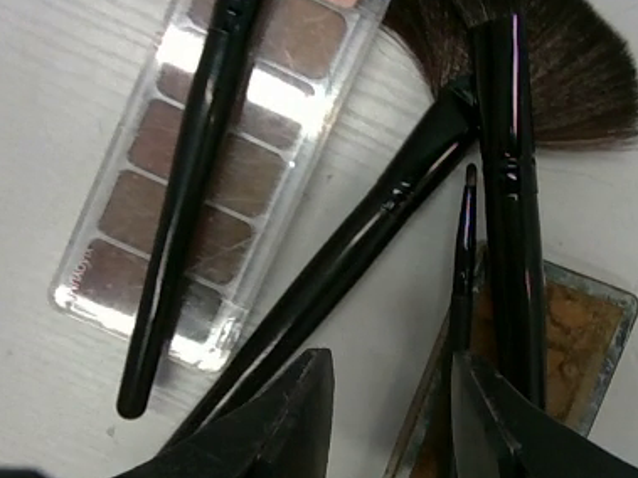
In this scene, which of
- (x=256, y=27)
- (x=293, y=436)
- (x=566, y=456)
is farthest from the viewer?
(x=256, y=27)

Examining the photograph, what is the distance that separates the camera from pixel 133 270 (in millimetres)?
192

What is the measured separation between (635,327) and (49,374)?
0.175 metres

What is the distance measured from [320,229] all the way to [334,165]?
19mm

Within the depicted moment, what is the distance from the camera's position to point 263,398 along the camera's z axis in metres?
0.112

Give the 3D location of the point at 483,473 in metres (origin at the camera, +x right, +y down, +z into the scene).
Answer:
(0.025, 0.035, 0.096)

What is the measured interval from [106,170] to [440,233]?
0.095 m

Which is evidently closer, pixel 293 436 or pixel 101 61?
pixel 293 436

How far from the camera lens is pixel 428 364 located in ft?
0.635

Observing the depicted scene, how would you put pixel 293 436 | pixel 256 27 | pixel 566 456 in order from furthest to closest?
pixel 256 27
pixel 293 436
pixel 566 456

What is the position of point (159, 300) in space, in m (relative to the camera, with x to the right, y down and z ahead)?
(-0.042, 0.017, 0.183)

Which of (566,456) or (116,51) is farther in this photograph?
(116,51)

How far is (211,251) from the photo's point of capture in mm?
189

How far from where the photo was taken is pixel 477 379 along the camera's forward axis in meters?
0.117

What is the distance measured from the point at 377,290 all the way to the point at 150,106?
8.1cm

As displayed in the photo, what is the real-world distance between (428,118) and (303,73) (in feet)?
0.120

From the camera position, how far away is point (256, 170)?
18.8 cm

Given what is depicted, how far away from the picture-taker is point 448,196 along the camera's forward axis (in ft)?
0.626

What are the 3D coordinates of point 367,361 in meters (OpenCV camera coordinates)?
(0.015, 0.036, 0.194)

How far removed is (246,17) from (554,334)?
12.2 centimetres

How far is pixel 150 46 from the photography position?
0.623ft

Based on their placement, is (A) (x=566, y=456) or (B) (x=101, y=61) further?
(B) (x=101, y=61)

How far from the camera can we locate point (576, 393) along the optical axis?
0.188 metres
